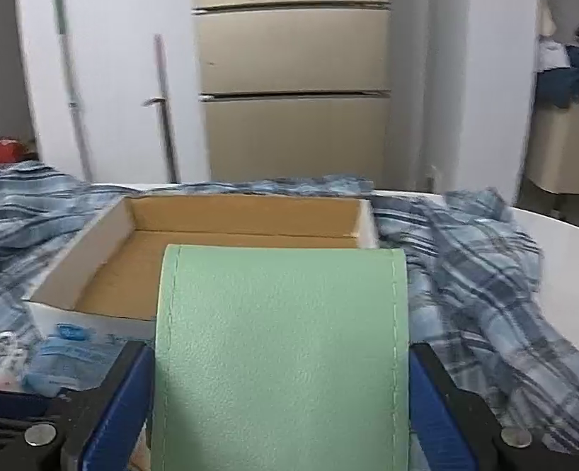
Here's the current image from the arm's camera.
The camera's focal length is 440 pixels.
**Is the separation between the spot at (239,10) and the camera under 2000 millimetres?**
yes

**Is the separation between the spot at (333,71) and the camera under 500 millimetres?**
no

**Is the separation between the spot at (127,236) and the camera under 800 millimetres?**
yes

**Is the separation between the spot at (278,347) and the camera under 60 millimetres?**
no

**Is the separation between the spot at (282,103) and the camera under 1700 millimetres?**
yes

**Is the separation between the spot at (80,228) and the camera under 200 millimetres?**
no

